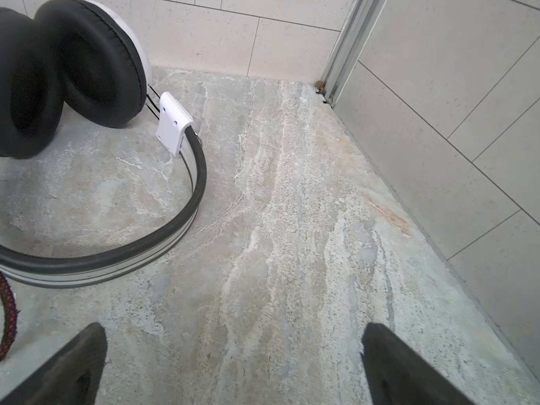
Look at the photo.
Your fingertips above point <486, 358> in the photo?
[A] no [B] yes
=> [B] yes
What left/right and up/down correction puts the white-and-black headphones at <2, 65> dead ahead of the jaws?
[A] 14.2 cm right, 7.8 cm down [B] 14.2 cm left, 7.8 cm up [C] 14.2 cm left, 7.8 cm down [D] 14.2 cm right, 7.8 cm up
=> [B] 14.2 cm left, 7.8 cm up
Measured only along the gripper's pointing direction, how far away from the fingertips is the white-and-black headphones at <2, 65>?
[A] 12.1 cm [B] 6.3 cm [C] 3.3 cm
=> [A] 12.1 cm
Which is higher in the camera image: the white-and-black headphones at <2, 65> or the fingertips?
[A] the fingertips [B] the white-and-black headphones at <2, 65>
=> [B] the white-and-black headphones at <2, 65>
